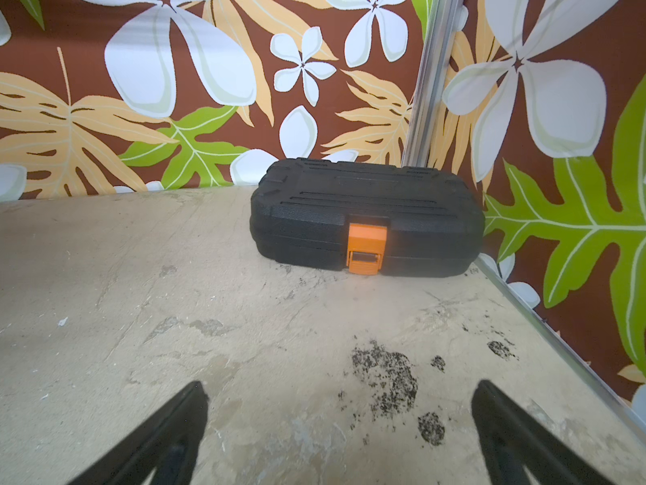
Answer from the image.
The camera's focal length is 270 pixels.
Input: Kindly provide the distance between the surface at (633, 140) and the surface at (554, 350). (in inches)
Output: 6.9
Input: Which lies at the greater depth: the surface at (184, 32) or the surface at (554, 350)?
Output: surface at (184, 32)
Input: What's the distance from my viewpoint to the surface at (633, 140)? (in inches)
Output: 8.2
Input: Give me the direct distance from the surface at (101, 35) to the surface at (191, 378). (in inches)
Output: 15.9
